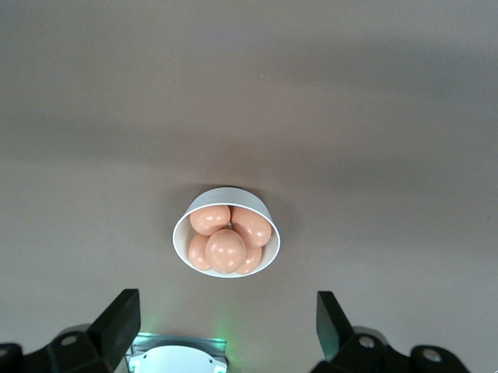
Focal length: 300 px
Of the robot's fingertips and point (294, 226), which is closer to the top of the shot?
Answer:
point (294, 226)
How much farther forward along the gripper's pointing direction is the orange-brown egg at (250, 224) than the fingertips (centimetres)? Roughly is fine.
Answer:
15
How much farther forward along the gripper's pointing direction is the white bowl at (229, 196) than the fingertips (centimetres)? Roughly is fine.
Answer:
15
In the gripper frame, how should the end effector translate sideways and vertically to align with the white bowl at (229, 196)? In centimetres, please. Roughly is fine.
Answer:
left: 1 / up: 3
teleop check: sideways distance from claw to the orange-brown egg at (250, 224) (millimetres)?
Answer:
right: 12
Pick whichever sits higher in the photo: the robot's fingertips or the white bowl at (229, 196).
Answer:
the white bowl at (229, 196)
